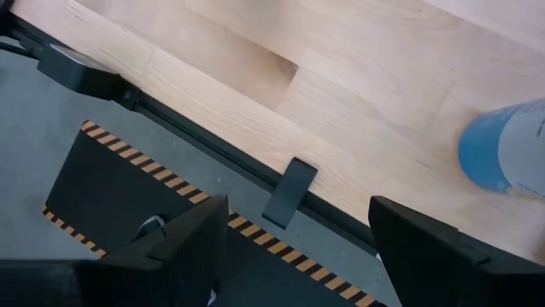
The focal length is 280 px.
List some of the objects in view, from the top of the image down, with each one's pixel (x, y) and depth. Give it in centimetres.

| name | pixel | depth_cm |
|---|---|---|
| blue cylindrical container | [502, 150] | 16.4 |
| black rectangular clip | [298, 176] | 24.2 |
| black mat | [105, 188] | 122.7 |

